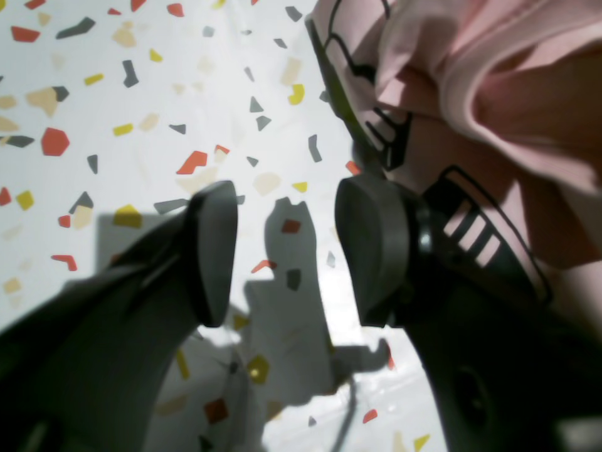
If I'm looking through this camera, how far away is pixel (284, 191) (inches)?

About 6.5 inches.

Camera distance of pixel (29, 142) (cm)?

About 15.7 centimeters.

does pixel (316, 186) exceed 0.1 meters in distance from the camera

Yes.

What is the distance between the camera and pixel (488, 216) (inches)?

About 5.8 inches.

